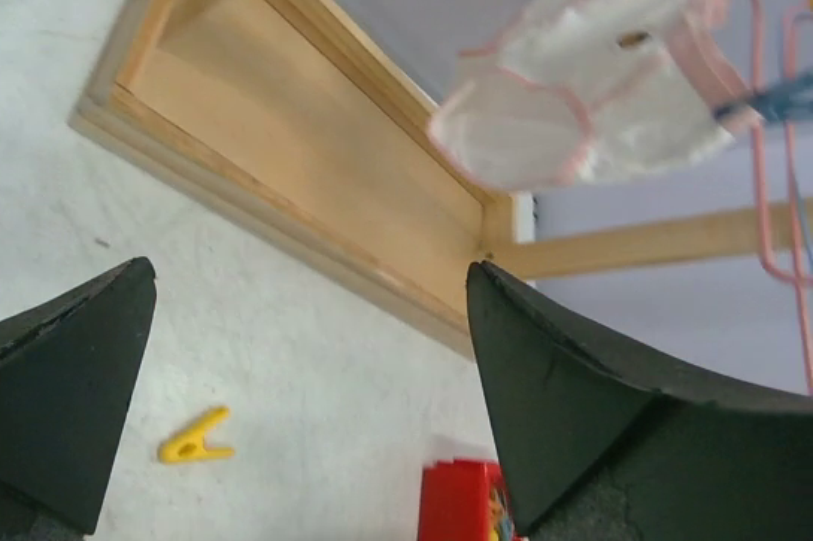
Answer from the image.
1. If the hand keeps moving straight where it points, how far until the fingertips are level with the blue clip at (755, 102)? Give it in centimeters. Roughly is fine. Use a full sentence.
The gripper's remaining advance to be level with the blue clip at (755, 102) is 16 cm.
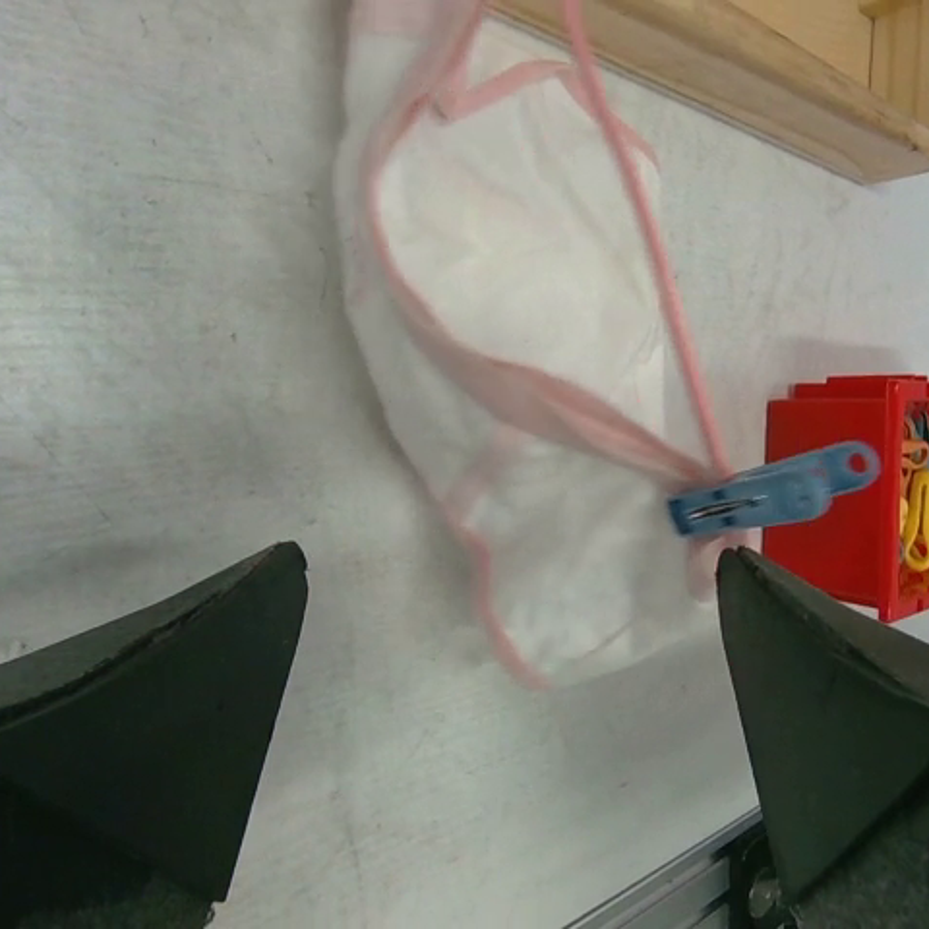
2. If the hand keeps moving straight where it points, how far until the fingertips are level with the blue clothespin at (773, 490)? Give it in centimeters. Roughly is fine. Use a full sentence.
The gripper's remaining advance to be level with the blue clothespin at (773, 490) is 3 cm.
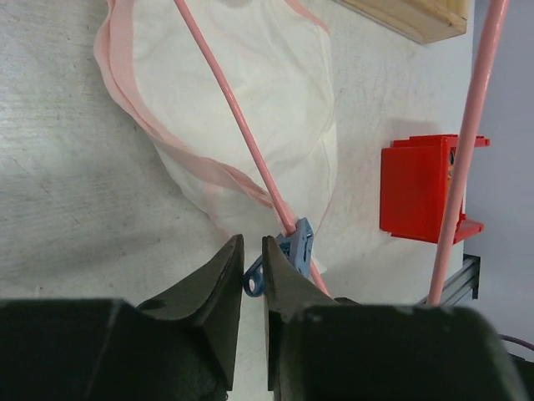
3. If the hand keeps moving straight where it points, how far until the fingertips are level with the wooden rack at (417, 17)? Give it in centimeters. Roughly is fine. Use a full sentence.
The gripper's remaining advance to be level with the wooden rack at (417, 17) is 30 cm.
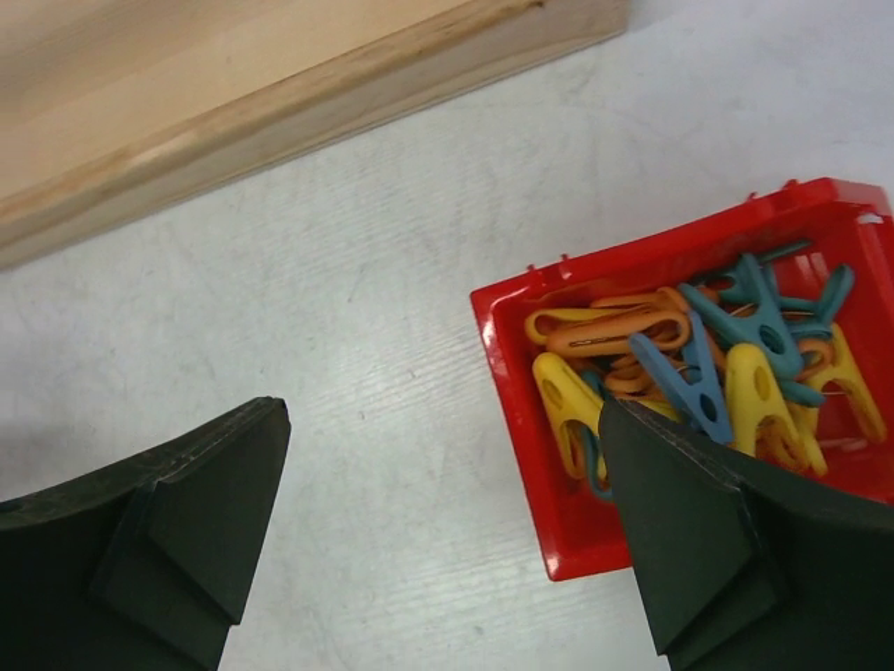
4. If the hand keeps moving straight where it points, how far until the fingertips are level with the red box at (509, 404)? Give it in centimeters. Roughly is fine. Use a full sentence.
The gripper's remaining advance to be level with the red box at (509, 404) is 4 cm.
